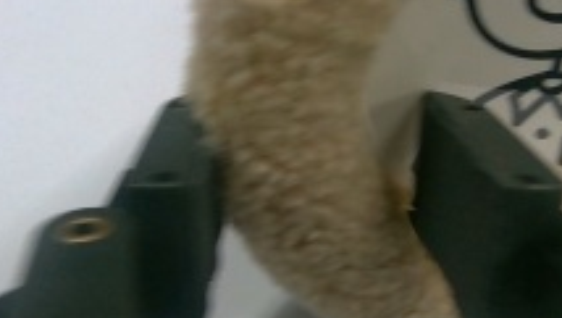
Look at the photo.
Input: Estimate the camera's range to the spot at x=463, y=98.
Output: 0.103 meters
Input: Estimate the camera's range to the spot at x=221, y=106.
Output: 0.090 meters
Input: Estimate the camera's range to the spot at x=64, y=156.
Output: 0.163 meters
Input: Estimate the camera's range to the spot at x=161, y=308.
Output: 0.084 meters
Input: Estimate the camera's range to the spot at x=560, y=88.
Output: 0.114 meters
